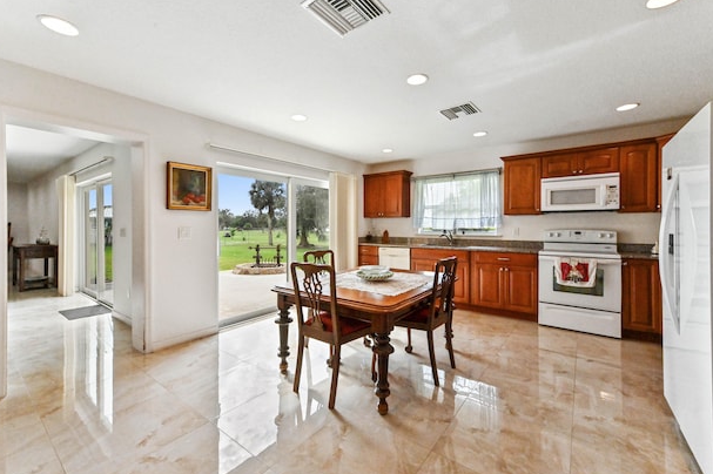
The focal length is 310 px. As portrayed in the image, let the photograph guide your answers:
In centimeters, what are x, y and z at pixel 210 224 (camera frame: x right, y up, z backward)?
(-160, 14, -339)

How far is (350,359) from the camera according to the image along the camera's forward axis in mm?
2823

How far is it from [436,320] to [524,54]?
2.01 metres

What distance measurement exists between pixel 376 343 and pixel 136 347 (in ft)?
8.16

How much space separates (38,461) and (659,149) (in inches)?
218

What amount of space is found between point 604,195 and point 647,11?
2340 mm

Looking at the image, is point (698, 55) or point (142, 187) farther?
point (142, 187)

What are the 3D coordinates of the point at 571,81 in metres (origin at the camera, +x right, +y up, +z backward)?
(1.74, 1.26, -2.43)

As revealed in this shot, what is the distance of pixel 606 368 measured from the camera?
2.58 metres

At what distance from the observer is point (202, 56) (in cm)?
210

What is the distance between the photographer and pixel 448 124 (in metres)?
3.49

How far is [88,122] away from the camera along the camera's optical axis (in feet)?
8.22

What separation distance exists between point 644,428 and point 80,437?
329 cm

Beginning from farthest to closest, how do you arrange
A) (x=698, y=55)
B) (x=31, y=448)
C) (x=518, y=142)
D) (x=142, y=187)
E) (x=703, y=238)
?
(x=518, y=142)
(x=142, y=187)
(x=698, y=55)
(x=31, y=448)
(x=703, y=238)

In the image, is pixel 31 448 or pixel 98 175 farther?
pixel 98 175

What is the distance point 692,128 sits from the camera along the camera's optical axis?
4.85 feet

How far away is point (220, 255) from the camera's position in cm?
361

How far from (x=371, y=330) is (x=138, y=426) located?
151 cm

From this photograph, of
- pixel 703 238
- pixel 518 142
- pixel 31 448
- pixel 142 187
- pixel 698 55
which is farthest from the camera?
pixel 518 142

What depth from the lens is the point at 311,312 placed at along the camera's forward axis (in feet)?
7.27

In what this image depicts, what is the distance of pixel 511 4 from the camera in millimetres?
1575

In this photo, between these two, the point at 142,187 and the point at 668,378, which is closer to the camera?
the point at 668,378

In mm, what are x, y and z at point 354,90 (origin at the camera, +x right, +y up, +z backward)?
(-18, 1252, -2603)
